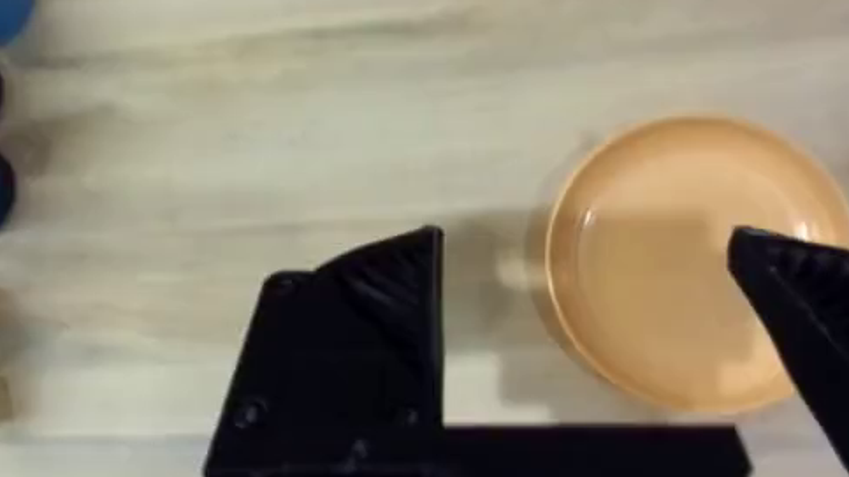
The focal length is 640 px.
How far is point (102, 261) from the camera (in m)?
0.456
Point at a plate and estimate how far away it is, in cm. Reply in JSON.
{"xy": [684, 257], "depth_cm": 39.7}
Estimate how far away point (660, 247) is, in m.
0.400
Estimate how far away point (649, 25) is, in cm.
41.9
